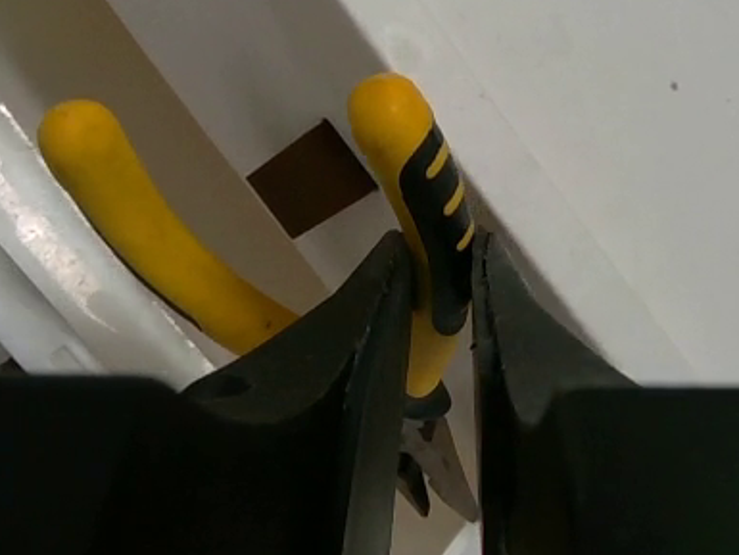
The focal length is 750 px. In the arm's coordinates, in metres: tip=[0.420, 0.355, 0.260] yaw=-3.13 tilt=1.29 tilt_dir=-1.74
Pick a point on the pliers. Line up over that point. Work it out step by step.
Pliers: pixel (87, 150)
Where the gripper would land: (440, 251)
Offset right in the picture ≈ -0.065 m
Offset up in the picture ≈ 0.008 m
Picture right, in the arm's axes = (cos(yaw), sin(yaw)) = (cos(-3.13), sin(-3.13)) = (-1.000, -0.012)
Picture up, in the arm's axes = (-sin(yaw), cos(yaw)) = (0.012, -1.000)
Move = offset right · picture right + offset up · picture up = -0.065 · (-1.000, -0.012) + 0.008 · (0.012, -1.000) = (0.065, -0.007) m
New position = tip + move = (0.420, 0.355) + (0.065, -0.007) = (0.485, 0.348) m
Distance to move = √(0.065² + (-0.007)²) = 0.065 m
Lined up to begin with (within 0.02 m)? 0.065 ≥ 0.02, so no
